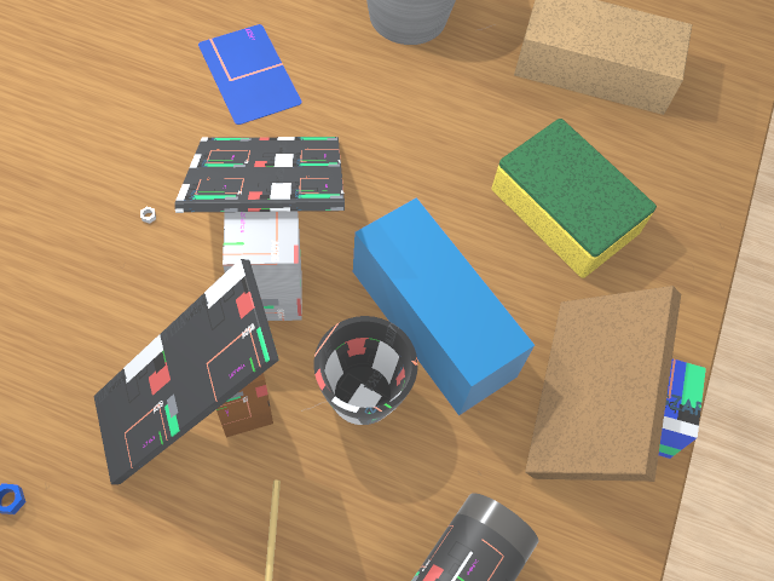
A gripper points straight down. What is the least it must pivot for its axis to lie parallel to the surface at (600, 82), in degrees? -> Roughly 0 degrees
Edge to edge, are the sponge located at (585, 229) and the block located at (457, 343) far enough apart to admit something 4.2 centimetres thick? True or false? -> True
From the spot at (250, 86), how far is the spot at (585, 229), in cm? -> Roughly 27.7 centimetres
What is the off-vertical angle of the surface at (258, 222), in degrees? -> Roughly 90 degrees
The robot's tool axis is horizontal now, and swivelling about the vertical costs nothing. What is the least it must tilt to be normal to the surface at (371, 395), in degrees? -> Roughly 90 degrees
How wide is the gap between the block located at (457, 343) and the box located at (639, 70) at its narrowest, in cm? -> Roughly 17.3 centimetres
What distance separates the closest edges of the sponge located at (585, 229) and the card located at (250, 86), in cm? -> Roughly 16.0 centimetres
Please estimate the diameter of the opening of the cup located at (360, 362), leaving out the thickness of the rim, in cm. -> Roughly 5.5 centimetres
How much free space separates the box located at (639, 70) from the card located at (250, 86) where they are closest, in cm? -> Roughly 16.9 centimetres
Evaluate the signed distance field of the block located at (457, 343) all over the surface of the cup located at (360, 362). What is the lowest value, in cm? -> Roughly 1.3 centimetres
